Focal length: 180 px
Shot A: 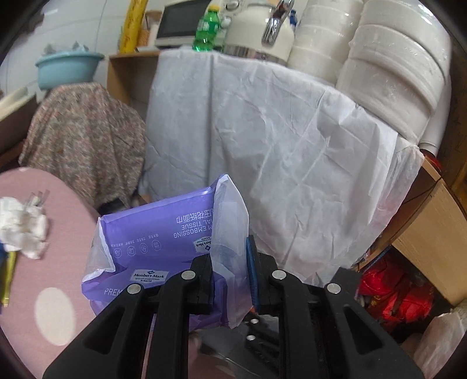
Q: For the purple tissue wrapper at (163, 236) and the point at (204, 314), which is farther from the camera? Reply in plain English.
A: The purple tissue wrapper at (163, 236) is farther.
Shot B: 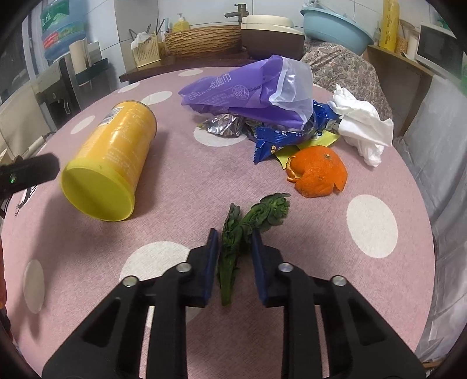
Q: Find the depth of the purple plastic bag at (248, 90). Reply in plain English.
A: It's roughly 130 mm from the lens.
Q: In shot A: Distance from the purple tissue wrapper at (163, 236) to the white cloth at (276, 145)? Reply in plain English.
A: Roughly 257 mm.
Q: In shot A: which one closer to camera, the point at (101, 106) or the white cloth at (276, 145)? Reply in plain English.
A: Looks like the white cloth at (276, 145).
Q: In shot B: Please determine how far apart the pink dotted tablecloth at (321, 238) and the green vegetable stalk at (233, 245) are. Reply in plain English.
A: Close to 70 mm.
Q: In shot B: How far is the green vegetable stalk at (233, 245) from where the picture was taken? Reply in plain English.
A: It's 114 mm away.
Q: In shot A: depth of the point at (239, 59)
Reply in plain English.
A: Approximately 307 mm.
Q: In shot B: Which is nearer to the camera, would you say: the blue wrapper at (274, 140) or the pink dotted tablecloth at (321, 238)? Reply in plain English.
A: It looks like the pink dotted tablecloth is nearer.
